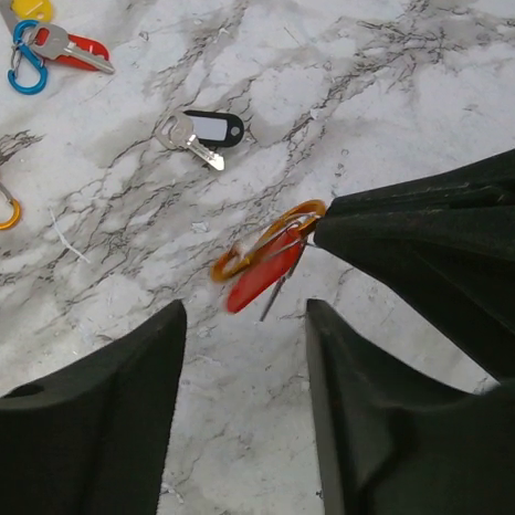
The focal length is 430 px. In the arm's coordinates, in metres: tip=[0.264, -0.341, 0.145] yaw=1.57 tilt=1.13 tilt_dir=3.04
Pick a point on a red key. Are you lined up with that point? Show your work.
Red key: pixel (92, 45)
Going straight down, the gripper lands at: (212, 334)
Error right in the picture ≈ -0.087 m
Error up in the picture ≈ 0.192 m
Picture right, in the arm's axes = (cos(yaw), sin(yaw)) = (cos(1.57), sin(1.57)) = (0.001, 1.000)
Picture up, in the arm's axes = (-sin(yaw), cos(yaw)) = (-1.000, 0.001)
Move = error right × picture right + error up × picture up = -0.087 × (0.001, 1.000) + 0.192 × (-1.000, 0.001) = (-0.192, -0.087) m
Goal = tip + move = (0.264, -0.341) + (-0.192, -0.087) = (0.072, -0.428) m
Length of the move = √((-0.192)² + (-0.087)²) = 0.211 m
Lined up (within 0.02 m)? 0.211 ≥ 0.02, so no
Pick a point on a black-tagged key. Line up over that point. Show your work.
Black-tagged key: pixel (217, 128)
Going straight down, the gripper lands at: (212, 334)
Error right in the picture ≈ -0.001 m
Error up in the picture ≈ 0.134 m
Picture right, in the arm's axes = (cos(yaw), sin(yaw)) = (cos(1.57), sin(1.57)) = (0.001, 1.000)
Picture up, in the arm's axes = (-sin(yaw), cos(yaw)) = (-1.000, 0.001)
Move = error right × picture right + error up × picture up = -0.001 × (0.001, 1.000) + 0.134 × (-1.000, 0.001) = (-0.134, -0.001) m
Goal = tip + move = (0.264, -0.341) + (-0.134, -0.001) = (0.130, -0.342) m
Length of the move = √((-0.134)² + (-0.001)²) = 0.134 m
Lined up before the move (within 0.02 m)? 0.134 ≥ 0.02, so no
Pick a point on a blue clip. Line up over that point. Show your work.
Blue clip: pixel (21, 48)
Going straight down, the gripper lands at: (212, 334)
Error right in the picture ≈ -0.129 m
Error up in the picture ≈ 0.182 m
Picture right, in the arm's axes = (cos(yaw), sin(yaw)) = (cos(1.57), sin(1.57)) = (0.001, 1.000)
Picture up, in the arm's axes = (-sin(yaw), cos(yaw)) = (-1.000, 0.001)
Move = error right × picture right + error up × picture up = -0.129 × (0.001, 1.000) + 0.182 × (-1.000, 0.001) = (-0.182, -0.129) m
Goal = tip + move = (0.264, -0.341) + (-0.182, -0.129) = (0.082, -0.470) m
Length of the move = √((-0.182)² + (-0.129)²) = 0.223 m
Lined up before the move (within 0.02 m)? 0.223 ≥ 0.02, so no
